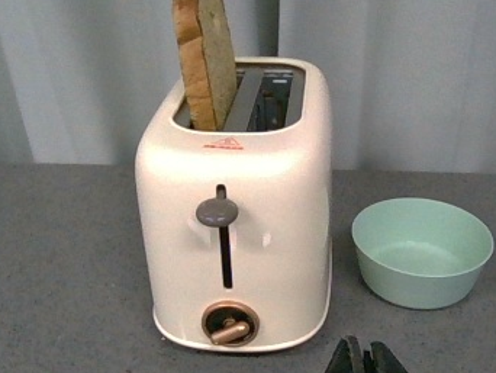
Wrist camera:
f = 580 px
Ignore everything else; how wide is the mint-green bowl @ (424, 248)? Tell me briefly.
Looks like 4.4 inches.
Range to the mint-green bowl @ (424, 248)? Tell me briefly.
The depth is 21.6 inches.
